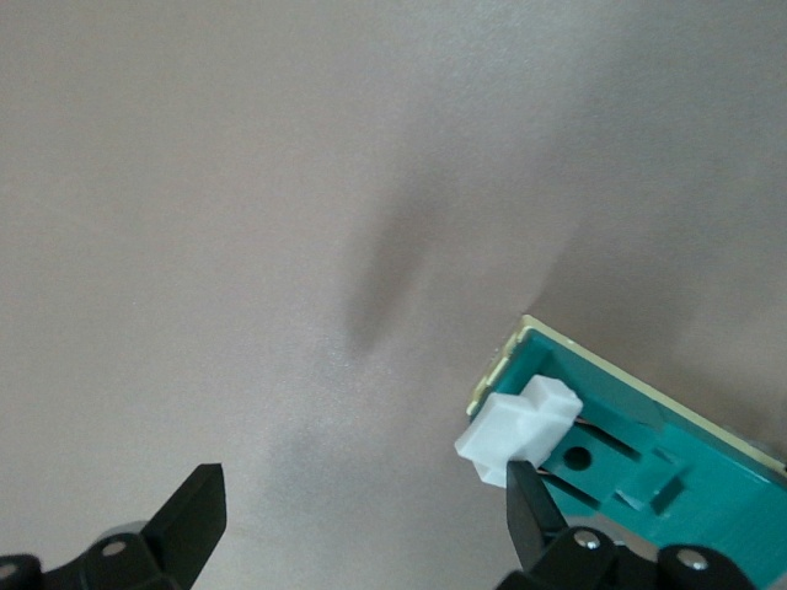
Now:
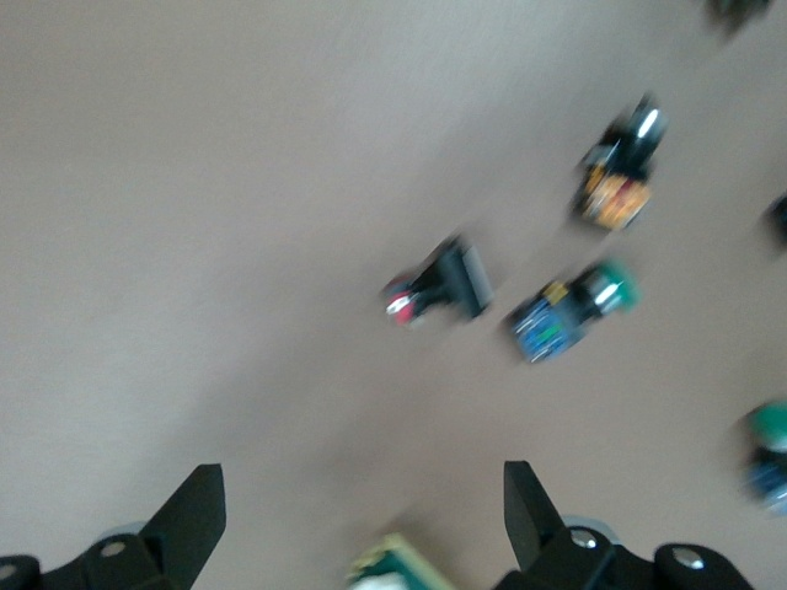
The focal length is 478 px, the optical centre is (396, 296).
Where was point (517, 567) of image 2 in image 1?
on the gripper
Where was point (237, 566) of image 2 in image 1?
[285, 447]
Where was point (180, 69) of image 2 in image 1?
out of view
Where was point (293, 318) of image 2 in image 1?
out of view
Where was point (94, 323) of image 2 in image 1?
out of view
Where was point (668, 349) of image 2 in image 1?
out of view
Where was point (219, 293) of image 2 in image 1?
out of view
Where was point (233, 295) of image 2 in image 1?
out of view
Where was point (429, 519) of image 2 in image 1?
[594, 269]
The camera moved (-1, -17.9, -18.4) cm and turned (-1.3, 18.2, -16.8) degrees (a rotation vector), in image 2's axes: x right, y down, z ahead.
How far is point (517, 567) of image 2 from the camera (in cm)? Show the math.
In image 1: it moves with the camera, so can't triangulate
Depth by eye ≈ 39.5 cm
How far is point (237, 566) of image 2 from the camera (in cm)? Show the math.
In image 1: (285, 447)
Lens distortion: small
With the camera's turn undone = (285, 447) rotated by (1.3, -18.2, 16.8) degrees = (63, 389)
Disparity in y = 389 − 566 = -177 px
Pixels from centre = 389 − 296 = 93 px
Depth = (focal length × move down − pixels from centre × move ahead) / disparity = (478 × (-17.9) − 93 × (-18.4)) / (-177) = (-8556.2 − (-1711.2)) / (-177) = -6845 / (-177) = 38.7 cm
